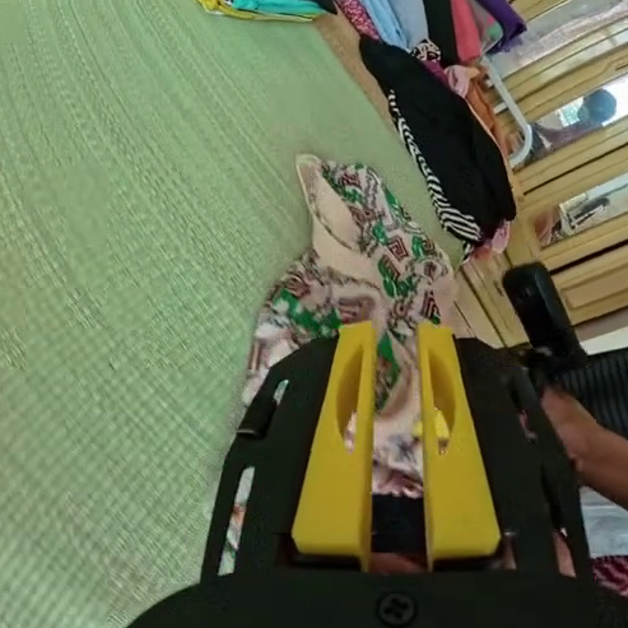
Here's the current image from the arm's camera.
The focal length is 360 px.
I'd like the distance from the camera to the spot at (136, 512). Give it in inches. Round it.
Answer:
About 8 inches from the camera.
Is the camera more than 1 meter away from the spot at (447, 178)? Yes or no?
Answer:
No
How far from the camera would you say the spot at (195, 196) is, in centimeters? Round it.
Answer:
Maybe 35 centimeters.
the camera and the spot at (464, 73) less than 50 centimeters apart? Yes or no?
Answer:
No
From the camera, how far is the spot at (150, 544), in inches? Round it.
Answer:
8 inches from the camera.
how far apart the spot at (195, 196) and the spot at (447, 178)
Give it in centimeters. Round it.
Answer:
roughly 65 centimeters
